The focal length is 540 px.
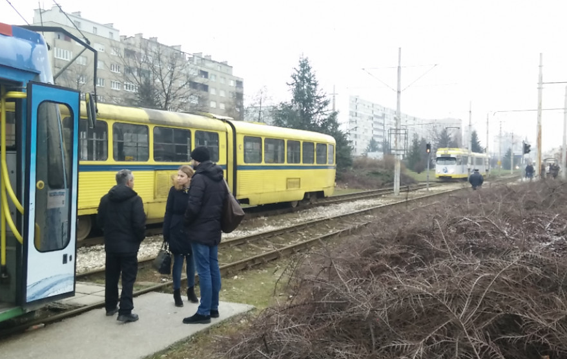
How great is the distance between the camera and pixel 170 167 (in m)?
12.6

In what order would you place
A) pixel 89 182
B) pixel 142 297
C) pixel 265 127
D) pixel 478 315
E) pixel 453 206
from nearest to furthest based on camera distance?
1. pixel 478 315
2. pixel 142 297
3. pixel 453 206
4. pixel 89 182
5. pixel 265 127

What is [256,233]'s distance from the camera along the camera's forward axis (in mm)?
12998

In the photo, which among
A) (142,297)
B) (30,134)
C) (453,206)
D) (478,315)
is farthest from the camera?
(453,206)

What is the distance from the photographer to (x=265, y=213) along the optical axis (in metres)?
17.2

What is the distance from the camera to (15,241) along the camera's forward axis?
5110mm

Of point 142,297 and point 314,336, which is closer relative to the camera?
point 314,336

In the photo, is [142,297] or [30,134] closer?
[30,134]

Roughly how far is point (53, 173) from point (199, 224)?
1.53 meters

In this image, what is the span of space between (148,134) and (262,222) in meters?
4.76

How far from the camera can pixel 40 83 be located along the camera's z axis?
199 inches

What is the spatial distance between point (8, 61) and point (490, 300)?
4.48m

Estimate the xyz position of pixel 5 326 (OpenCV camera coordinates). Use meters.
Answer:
(-2.78, 1.47, 5.32)

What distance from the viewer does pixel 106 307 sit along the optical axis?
5.78 metres

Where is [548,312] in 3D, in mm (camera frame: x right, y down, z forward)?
(1604, 801, 3259)

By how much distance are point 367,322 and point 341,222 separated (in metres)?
12.2

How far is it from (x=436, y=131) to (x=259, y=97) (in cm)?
4316

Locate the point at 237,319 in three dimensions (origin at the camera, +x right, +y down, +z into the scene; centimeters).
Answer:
(-51, 156, 598)

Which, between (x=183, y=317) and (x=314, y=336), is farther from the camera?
(x=183, y=317)

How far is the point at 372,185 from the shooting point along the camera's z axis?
115ft

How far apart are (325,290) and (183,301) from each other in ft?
8.82

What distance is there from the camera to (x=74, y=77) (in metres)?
36.8

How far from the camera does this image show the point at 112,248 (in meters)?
5.59
